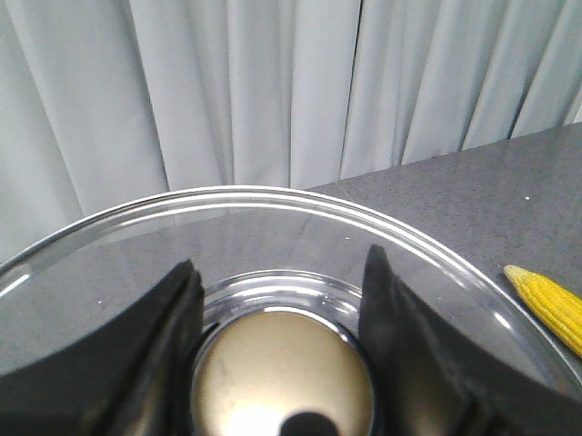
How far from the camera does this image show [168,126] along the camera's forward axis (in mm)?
563

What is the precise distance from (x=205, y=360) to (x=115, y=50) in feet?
1.56

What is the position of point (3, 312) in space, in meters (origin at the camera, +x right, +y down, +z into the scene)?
(-0.102, 0.041, 0.158)

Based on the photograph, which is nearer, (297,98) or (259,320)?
(259,320)

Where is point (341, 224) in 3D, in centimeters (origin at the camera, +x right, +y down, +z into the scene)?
(2.2, 1.2, 19.6)

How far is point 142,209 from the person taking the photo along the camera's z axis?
18.3 centimetres

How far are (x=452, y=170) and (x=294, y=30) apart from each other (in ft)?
1.29

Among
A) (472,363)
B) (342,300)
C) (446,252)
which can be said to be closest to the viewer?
(472,363)

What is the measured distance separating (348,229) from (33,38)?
41.8cm

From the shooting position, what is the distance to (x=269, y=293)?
152 mm

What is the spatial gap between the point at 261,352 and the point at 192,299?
2.1 cm

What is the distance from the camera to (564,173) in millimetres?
790

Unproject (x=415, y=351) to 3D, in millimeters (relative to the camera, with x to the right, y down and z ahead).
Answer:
(25, 31, 90)

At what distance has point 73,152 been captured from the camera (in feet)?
1.76

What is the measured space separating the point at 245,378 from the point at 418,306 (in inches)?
1.57

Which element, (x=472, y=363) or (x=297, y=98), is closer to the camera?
(x=472, y=363)

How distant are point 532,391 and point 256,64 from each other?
548mm

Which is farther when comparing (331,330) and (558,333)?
(558,333)

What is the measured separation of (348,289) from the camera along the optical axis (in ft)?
0.50

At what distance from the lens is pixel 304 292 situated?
0.513 ft

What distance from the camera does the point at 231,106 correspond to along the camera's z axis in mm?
595

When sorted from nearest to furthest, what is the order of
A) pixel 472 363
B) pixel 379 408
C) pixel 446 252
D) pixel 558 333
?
1. pixel 472 363
2. pixel 379 408
3. pixel 446 252
4. pixel 558 333

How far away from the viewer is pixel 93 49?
48.3 cm
